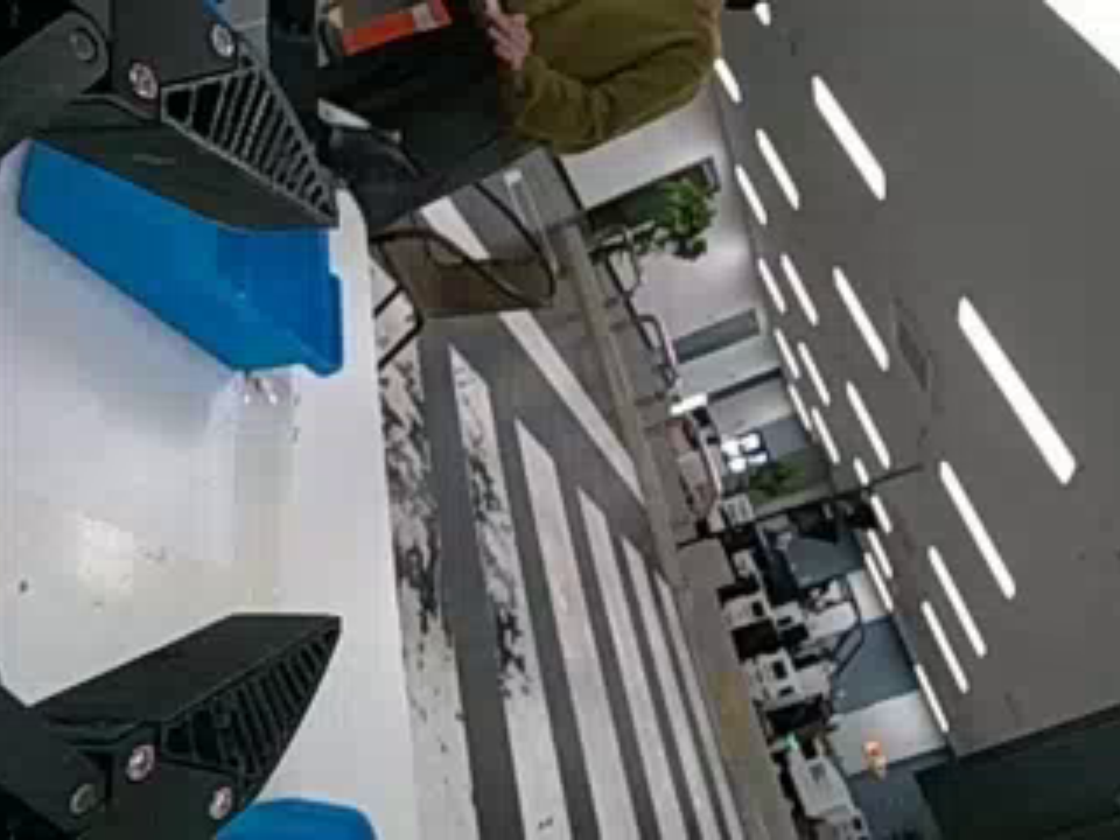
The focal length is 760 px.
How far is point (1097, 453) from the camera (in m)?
3.84
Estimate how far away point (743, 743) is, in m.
6.83
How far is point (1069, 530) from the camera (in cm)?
457.2
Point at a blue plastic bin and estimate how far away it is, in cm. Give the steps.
Pixel: (222, 292)
Edge pixels: (30, 223), (341, 320)
Apparent size = sqrt((341 - 30)^2 + (320 - 223)^2) = 326 px
True size ≈ 21.7 cm
Depth = focal length * true size / apparent size = 760 * 21.7 / 326 = 50.6 cm
